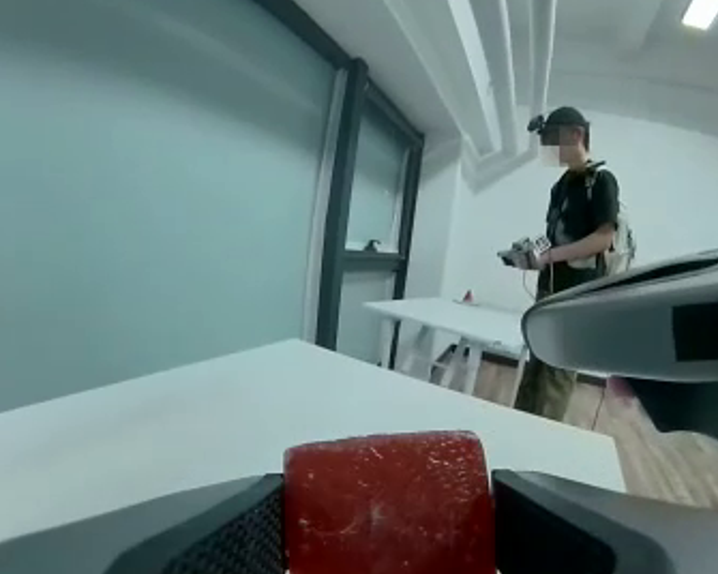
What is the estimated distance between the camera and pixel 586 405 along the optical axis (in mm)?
2073

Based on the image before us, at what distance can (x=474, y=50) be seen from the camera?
1.44m

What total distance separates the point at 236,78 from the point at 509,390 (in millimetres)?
2582

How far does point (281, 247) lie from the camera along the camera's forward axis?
121.8 centimetres

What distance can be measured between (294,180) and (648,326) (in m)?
1.25

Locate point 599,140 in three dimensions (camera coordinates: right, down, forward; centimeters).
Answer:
(206.0, -135.8, 232.1)

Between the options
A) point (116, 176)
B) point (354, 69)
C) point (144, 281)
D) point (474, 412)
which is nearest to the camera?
point (474, 412)

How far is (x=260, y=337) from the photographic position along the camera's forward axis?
1.19 m

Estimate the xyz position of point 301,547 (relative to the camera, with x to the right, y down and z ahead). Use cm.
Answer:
(-1.6, 6.6, 6.8)

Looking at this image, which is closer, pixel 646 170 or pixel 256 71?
pixel 256 71

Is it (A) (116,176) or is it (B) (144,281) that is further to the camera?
(B) (144,281)

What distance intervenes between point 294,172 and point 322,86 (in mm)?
389

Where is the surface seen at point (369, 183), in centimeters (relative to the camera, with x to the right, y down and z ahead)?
(5.2, -56.2, 172.5)

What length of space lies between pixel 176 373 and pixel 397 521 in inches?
18.30

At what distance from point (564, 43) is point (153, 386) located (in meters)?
3.84

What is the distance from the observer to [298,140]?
3.884 feet

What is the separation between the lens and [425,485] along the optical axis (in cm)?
7.3

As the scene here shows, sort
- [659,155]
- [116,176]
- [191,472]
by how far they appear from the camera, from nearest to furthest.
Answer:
[191,472] < [116,176] < [659,155]

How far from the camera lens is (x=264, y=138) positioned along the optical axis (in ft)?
3.40

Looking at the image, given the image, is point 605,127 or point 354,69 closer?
point 354,69

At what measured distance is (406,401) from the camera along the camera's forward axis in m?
0.45

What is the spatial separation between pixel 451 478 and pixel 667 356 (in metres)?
0.08

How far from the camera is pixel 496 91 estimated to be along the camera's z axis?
1658 millimetres
